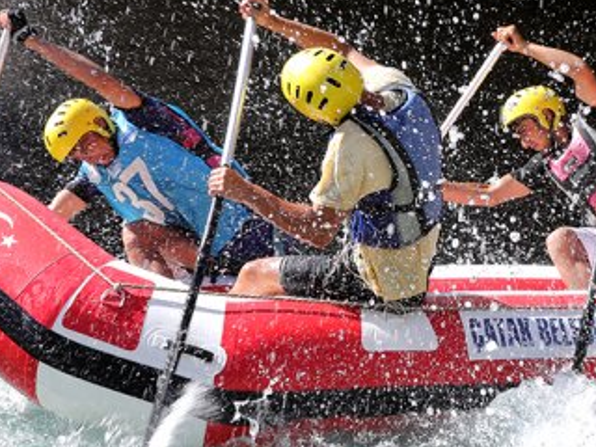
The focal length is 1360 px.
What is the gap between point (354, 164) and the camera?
16.9ft

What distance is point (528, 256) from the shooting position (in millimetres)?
12242

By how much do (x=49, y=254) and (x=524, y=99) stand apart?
2.59 meters

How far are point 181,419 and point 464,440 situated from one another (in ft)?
3.75

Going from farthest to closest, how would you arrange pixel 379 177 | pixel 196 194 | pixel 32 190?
pixel 32 190, pixel 196 194, pixel 379 177

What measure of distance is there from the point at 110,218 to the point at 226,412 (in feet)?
21.8

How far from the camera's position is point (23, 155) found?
38.8ft

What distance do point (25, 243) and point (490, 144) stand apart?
26.8 ft

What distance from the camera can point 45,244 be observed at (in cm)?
574

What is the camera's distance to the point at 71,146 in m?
6.42

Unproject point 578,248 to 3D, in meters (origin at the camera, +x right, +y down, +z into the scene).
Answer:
(1.40, 0.13, 6.74)

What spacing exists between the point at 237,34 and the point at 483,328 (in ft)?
23.4

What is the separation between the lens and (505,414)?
213 inches

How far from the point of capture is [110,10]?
1191 cm

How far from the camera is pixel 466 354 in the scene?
217 inches

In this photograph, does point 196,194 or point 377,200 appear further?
point 196,194

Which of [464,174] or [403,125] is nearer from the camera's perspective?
[403,125]

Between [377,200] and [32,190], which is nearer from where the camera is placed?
[377,200]

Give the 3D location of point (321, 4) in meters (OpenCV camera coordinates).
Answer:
(0.22, -2.03, 12.58)

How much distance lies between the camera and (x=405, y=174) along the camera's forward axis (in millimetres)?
5266

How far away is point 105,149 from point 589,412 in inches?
103

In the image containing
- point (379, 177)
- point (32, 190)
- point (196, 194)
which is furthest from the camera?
point (32, 190)

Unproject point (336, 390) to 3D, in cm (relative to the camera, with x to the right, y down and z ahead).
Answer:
(15, 67, 541)
